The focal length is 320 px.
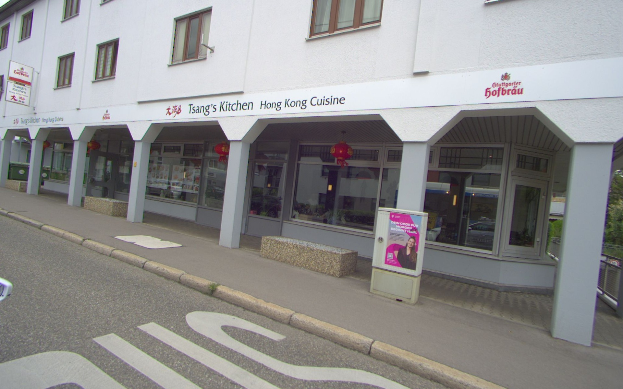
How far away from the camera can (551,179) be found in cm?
719

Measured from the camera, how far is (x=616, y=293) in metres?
6.79

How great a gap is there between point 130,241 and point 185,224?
4273 millimetres

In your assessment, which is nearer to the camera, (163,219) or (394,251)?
(394,251)

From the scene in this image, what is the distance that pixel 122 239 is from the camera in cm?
719

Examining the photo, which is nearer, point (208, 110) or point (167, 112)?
point (208, 110)

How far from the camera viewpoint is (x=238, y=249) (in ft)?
25.5

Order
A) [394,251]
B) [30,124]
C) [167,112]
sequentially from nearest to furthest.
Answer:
[394,251]
[167,112]
[30,124]

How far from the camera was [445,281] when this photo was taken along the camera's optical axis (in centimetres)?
708

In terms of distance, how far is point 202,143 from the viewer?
12.4 m

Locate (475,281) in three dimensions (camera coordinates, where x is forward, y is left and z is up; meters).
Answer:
(7.01, -3.56, -1.65)

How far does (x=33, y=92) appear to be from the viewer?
1482cm

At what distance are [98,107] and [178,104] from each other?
4.68m

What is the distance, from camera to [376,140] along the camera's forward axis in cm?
857

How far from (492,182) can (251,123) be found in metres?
11.1

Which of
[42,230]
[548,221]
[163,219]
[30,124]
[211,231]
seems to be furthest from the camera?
[30,124]

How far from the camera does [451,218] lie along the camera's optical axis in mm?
16895

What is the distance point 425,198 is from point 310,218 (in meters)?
4.76

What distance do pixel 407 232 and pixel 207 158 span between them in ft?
28.9

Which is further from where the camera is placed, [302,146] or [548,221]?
[302,146]

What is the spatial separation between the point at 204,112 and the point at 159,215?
6.61 m

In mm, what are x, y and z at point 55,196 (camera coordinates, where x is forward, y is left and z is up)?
(15599, 12540, 297)

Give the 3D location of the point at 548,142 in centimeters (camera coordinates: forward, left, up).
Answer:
(667, -491, 123)
